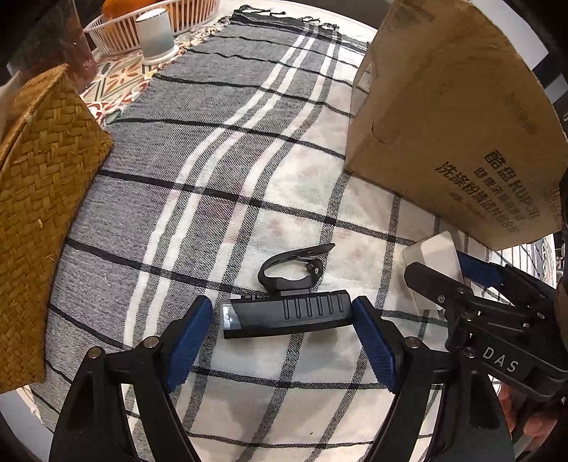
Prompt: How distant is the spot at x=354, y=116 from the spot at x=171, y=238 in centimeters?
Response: 17.5

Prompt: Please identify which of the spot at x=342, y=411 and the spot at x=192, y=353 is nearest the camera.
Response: spot at x=192, y=353

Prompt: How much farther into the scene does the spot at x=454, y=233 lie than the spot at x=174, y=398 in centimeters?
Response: 6.5

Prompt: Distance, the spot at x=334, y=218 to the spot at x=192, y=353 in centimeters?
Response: 12.1

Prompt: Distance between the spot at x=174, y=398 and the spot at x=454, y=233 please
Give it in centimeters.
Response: 27.9

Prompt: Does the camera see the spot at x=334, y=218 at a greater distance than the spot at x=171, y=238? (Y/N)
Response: Y

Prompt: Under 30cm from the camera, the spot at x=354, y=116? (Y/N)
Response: Y

